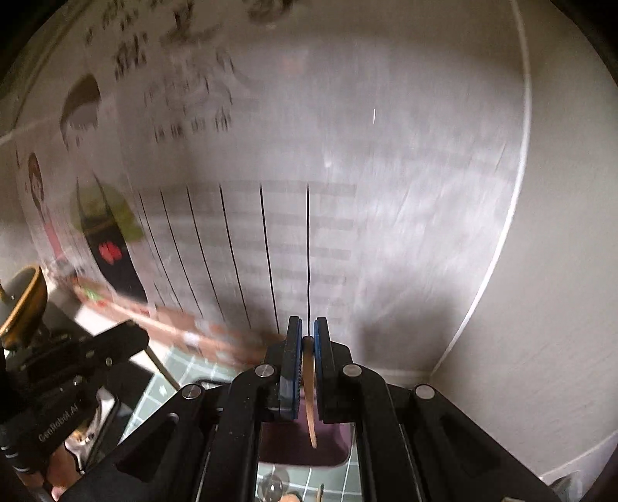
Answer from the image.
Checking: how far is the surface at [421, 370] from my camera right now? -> 29.0 centimeters.
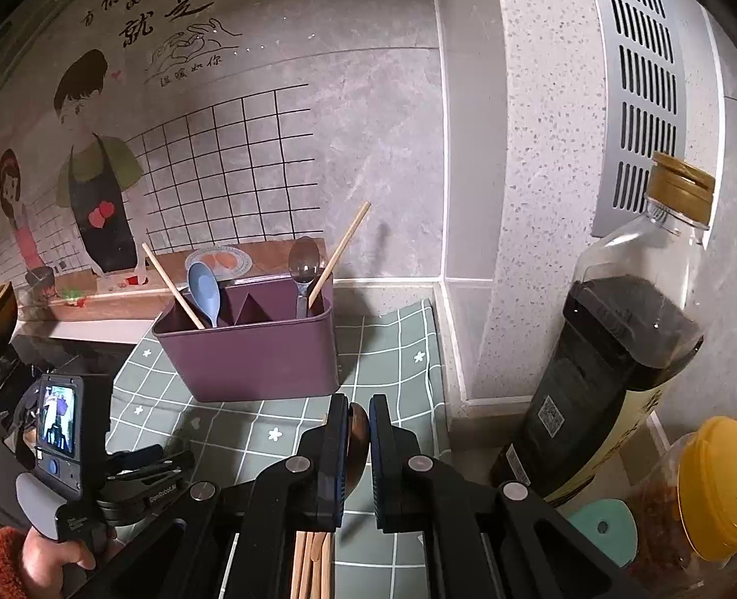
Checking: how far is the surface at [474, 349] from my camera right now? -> 22.4 centimeters.
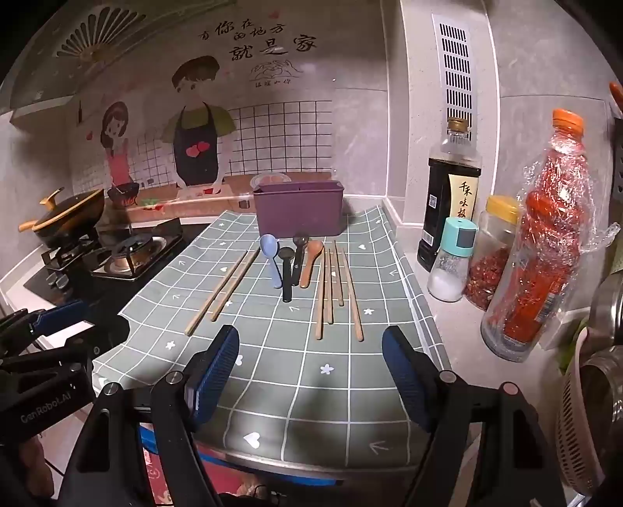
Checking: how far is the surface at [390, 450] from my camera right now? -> 13.2 centimeters.
